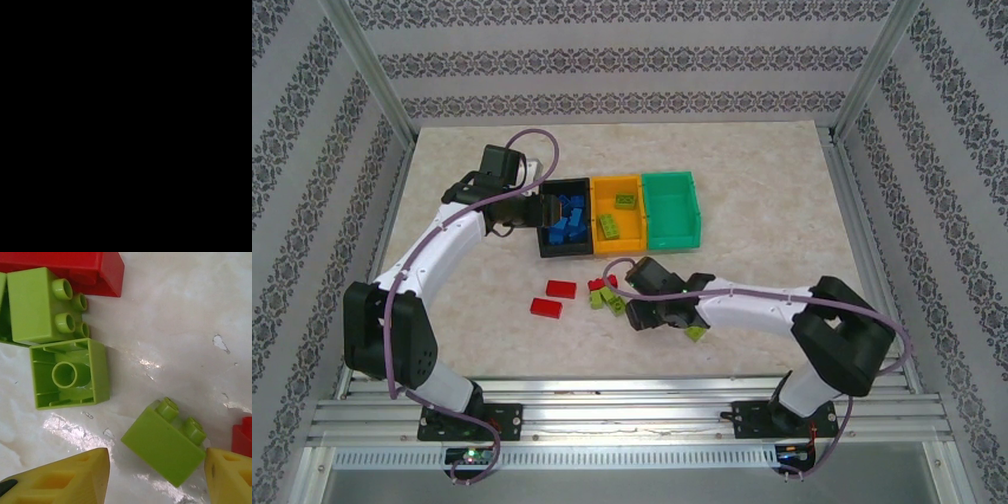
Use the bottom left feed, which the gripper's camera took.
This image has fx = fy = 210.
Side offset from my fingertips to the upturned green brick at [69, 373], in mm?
Just about 49 mm left.
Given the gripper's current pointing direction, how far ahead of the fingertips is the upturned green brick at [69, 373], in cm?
Approximately 3.7 cm.
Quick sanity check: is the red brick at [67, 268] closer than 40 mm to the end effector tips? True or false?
false
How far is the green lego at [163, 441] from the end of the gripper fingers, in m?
Around 0.013 m, I'd say.
